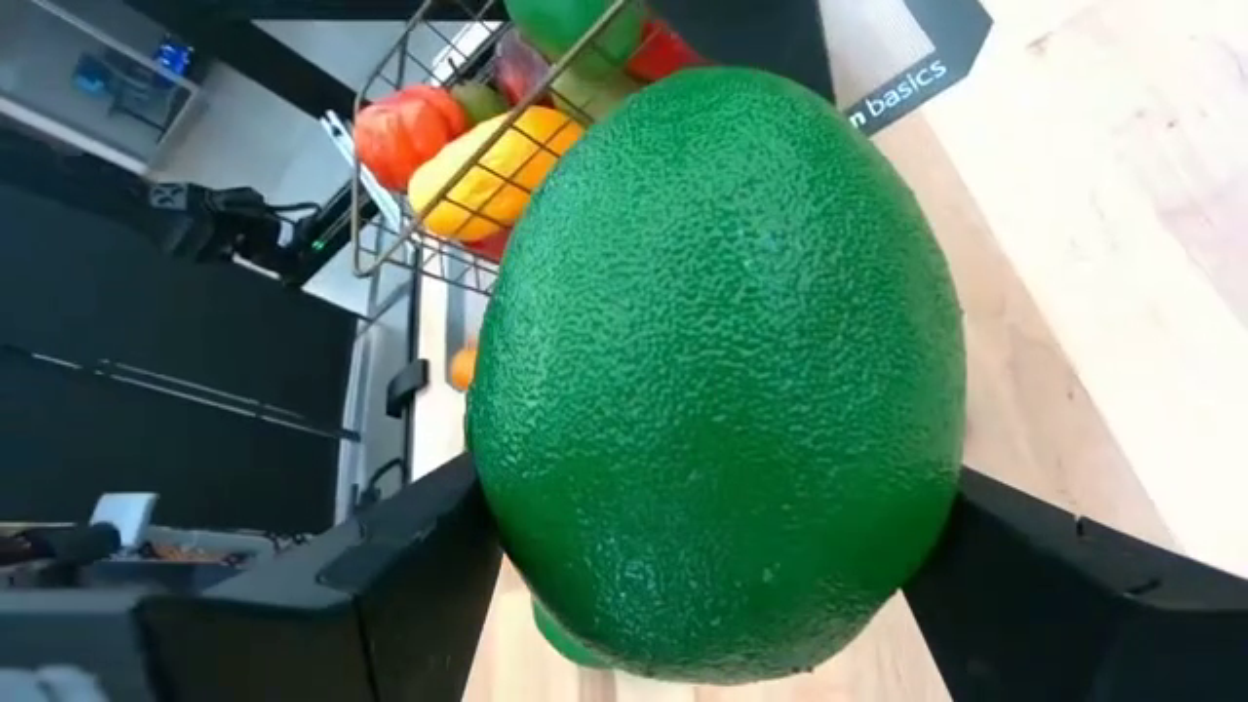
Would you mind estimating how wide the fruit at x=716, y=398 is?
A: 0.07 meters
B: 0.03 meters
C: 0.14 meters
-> A
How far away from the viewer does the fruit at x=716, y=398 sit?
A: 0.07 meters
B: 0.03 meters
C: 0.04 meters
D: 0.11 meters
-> A
